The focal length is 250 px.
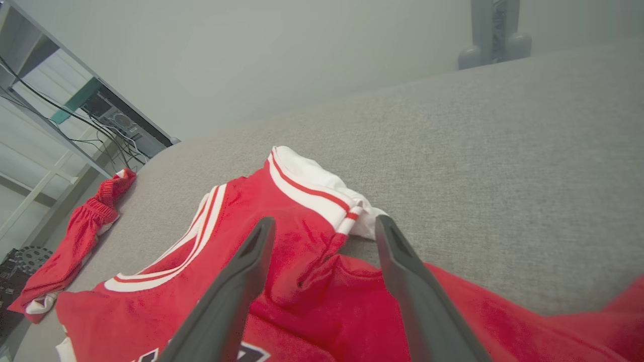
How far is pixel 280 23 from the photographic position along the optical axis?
1.628ft

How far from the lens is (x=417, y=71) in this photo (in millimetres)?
499

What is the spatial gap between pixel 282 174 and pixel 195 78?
2.015 ft

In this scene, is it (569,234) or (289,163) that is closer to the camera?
(569,234)

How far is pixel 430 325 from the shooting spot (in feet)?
0.200

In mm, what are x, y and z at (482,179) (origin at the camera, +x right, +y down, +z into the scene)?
(116, -3, 177)

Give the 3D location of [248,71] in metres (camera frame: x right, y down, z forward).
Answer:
(-0.176, -0.275, 0.612)

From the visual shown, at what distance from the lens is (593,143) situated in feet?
0.525

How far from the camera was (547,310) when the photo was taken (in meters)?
0.116

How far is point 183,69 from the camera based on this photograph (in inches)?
25.87

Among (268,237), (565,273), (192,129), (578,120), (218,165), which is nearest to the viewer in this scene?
(268,237)

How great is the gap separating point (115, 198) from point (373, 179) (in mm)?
452

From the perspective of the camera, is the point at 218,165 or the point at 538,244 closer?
the point at 538,244

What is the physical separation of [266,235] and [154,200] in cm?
36.1

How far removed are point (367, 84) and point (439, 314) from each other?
55.5cm

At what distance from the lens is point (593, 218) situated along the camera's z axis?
13.4 centimetres

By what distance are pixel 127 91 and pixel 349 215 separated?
89.5 cm

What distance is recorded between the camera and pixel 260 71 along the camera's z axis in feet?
1.977

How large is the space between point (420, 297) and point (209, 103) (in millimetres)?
804

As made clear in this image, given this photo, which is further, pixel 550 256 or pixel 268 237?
pixel 550 256

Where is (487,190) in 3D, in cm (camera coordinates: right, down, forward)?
(11.5, 0.5, 17.0)

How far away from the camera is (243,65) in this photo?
0.604 meters

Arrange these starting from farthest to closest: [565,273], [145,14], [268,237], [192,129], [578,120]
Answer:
1. [192,129]
2. [145,14]
3. [578,120]
4. [565,273]
5. [268,237]
